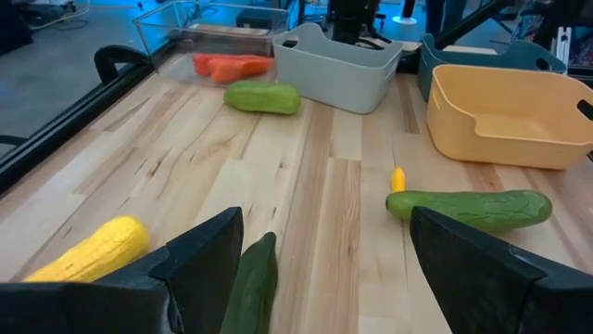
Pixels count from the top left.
Someone facing the camera is told to glance toward the yellow squash @ [118, 242]. With 12 o'clock straight ahead, should they glance nearer 3 o'clock or 9 o'clock?

3 o'clock

If something were placed exactly halfway between the dark green cucumber @ [256, 281] and the yellow squash @ [118, 242], would it appear to the left of the dark green cucumber @ [256, 281]?

Yes

